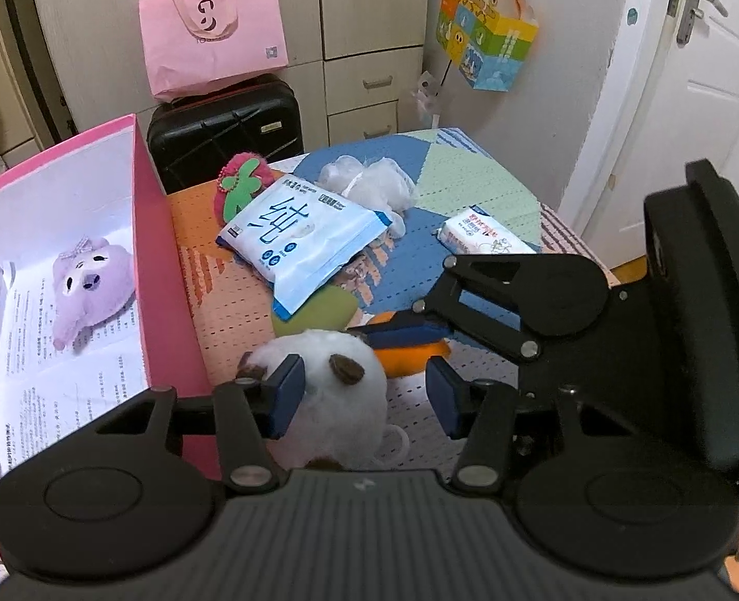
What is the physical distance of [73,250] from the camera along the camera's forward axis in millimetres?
247

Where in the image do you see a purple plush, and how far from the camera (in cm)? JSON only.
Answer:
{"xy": [93, 291], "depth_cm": 22.8}

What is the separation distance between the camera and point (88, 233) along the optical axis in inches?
11.31

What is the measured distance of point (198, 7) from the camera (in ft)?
1.93

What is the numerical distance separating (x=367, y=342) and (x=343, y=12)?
1.01m

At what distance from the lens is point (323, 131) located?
3.659 ft

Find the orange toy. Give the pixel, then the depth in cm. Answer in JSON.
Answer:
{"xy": [409, 356], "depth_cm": 20.2}

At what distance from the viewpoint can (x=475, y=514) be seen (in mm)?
52

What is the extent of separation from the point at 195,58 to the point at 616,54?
84.9cm

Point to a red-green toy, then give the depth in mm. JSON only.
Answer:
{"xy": [244, 188], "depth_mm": 290}

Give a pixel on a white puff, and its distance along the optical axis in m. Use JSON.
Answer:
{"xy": [368, 182], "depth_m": 0.286}

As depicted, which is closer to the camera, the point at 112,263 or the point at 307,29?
the point at 112,263

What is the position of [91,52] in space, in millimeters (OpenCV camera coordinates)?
(-648, -564, 577)

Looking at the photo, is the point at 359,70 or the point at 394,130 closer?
the point at 359,70

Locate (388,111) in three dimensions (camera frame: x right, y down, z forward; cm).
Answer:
(6.5, -62.0, 116.6)

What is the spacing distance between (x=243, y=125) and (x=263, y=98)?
76 millimetres

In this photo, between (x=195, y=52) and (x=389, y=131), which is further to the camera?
(x=389, y=131)

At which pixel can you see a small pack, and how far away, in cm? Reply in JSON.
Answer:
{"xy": [482, 232], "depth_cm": 28.6}

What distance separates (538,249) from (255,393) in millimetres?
279

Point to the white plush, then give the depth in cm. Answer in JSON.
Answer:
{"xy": [337, 400], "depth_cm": 15.6}

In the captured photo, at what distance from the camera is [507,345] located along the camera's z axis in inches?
5.91

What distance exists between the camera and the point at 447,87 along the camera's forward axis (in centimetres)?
103.5

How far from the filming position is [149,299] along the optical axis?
0.15m
